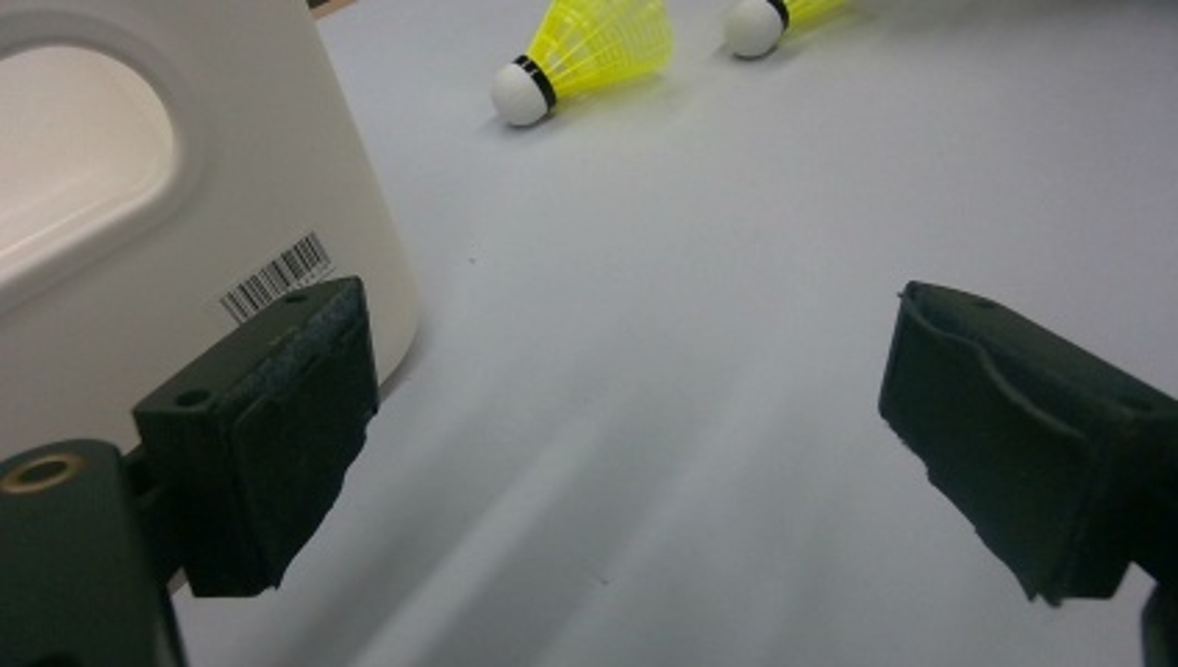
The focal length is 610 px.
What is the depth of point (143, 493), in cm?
6.4
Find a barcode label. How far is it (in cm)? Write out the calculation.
Pixel: (301, 268)
Opposite edges: (230, 313), (325, 250)
Span in pixels = √((325 - 230)² + (313 - 250)²) = 114 px
Real span ≈ 2.4 cm
Depth = focal length × real span / span in pixels = 610 × 2.4 / 114 = 12.8 cm
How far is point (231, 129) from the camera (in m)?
0.112
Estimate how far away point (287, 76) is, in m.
0.123
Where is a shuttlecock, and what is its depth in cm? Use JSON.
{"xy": [604, 37], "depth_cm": 26.7}
